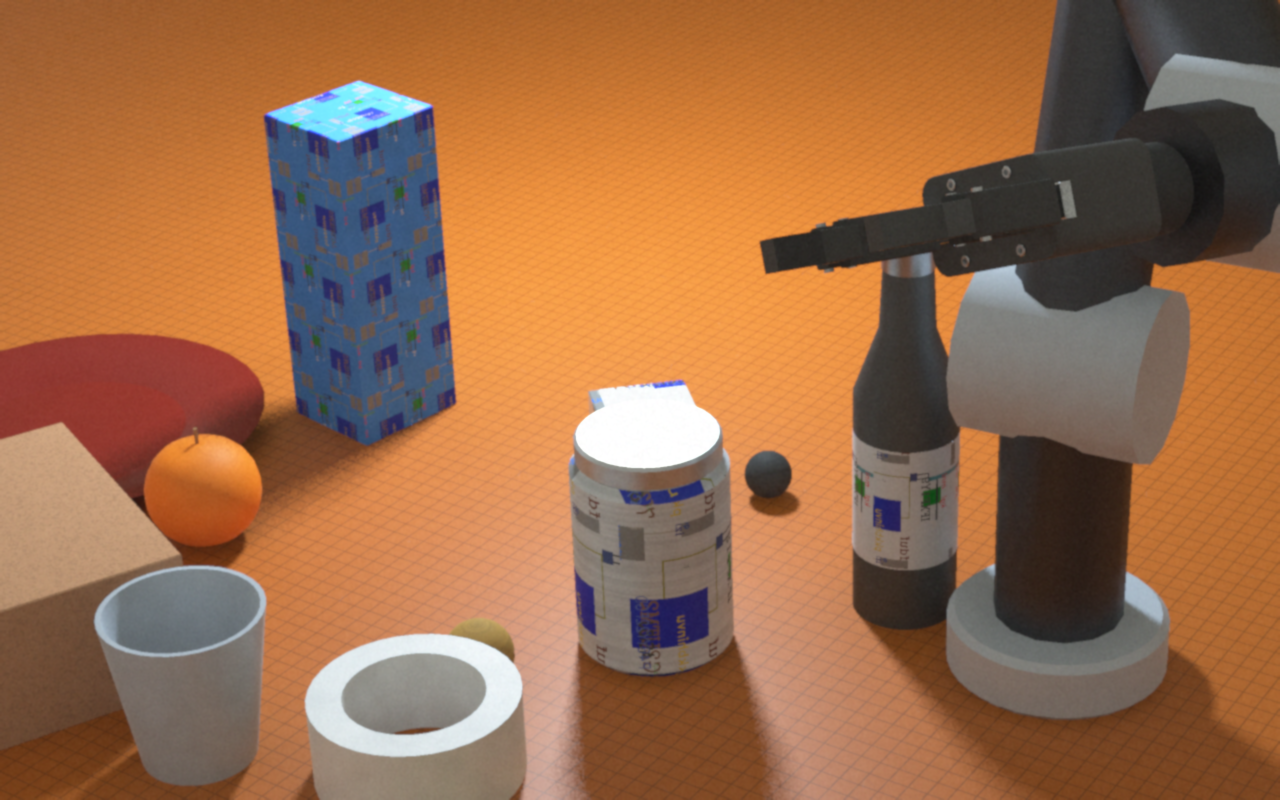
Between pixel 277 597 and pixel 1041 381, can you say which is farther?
pixel 277 597

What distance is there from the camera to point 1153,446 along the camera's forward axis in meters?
1.311

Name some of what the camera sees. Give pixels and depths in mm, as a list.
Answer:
- ball [768,474]: 1564 mm

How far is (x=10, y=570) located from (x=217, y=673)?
0.154m

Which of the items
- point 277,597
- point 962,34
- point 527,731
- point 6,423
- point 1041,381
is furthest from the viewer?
point 962,34

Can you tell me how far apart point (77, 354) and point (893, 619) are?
2.144ft

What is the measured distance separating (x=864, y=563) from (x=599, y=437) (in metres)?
0.176

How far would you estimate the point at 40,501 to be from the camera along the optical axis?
144.0 centimetres

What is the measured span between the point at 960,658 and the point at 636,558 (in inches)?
7.30

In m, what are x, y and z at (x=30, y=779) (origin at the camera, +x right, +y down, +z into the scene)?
(-0.324, 0.202, 1.345)

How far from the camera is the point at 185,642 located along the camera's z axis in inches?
53.94

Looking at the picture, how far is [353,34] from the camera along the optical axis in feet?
7.864

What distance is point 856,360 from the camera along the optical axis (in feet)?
5.735

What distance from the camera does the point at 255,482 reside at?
1541 mm

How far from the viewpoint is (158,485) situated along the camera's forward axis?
1.524 m

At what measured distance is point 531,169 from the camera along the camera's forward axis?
81.89 inches

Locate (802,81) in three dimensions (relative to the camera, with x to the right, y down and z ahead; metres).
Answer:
(0.144, -0.282, 2.240)

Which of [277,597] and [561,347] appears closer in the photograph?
[277,597]
